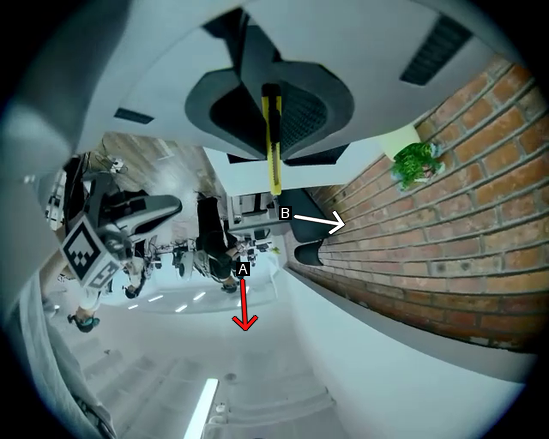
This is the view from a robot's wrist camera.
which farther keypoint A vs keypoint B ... Keypoint A.
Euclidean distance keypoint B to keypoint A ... 3.0 metres.
